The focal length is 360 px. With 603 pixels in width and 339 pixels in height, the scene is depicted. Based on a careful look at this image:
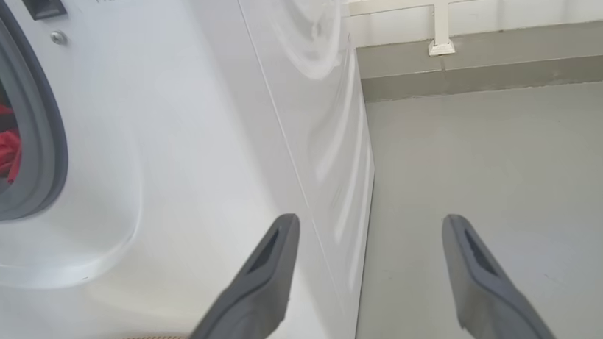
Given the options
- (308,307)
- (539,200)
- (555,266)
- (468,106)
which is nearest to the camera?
(308,307)

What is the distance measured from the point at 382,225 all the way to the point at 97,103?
46.8cm

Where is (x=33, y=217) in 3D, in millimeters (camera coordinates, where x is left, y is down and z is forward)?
(240, 43, 357)

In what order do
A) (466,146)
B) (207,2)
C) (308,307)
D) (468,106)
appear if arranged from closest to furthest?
1. (207,2)
2. (308,307)
3. (466,146)
4. (468,106)

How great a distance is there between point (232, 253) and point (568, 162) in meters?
0.621

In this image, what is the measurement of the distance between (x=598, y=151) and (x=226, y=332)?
30.40 inches

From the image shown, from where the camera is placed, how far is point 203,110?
20.8cm

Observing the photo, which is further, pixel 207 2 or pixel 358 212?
pixel 358 212

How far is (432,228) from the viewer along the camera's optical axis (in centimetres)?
56.9

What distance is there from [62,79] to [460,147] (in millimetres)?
669

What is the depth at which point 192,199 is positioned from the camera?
25.9 centimetres

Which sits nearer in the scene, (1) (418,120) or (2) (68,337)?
(2) (68,337)

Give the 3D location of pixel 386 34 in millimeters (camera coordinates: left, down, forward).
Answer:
(-232, -371, 957)

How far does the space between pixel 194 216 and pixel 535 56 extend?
871 millimetres

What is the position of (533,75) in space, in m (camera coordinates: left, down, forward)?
(-0.551, -0.226, 0.783)

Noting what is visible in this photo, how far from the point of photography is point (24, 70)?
24.5 centimetres

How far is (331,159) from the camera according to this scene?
39.6 centimetres

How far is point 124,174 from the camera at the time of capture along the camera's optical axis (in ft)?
0.908

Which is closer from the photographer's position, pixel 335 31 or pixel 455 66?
pixel 335 31

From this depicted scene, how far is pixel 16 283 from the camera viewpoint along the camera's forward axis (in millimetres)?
414

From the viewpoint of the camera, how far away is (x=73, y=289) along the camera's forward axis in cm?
38.7

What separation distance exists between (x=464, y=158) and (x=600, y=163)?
23.9 cm

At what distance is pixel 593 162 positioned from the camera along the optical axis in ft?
1.887
